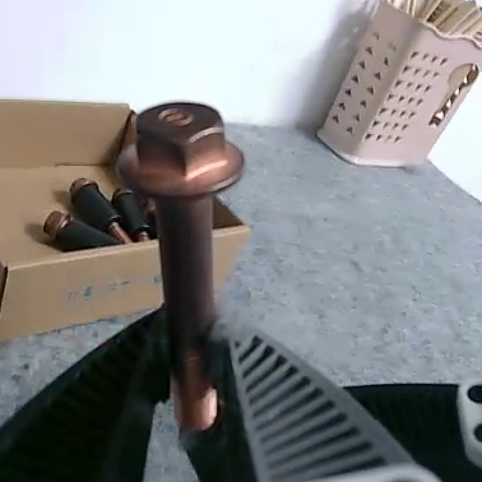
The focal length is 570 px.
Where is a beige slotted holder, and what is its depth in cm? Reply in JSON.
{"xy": [407, 82], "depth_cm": 59.7}
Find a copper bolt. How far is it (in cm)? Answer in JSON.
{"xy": [180, 162], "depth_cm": 9.8}
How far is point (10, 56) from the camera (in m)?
0.462
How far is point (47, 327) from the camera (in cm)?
28.9
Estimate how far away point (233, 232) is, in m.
0.338
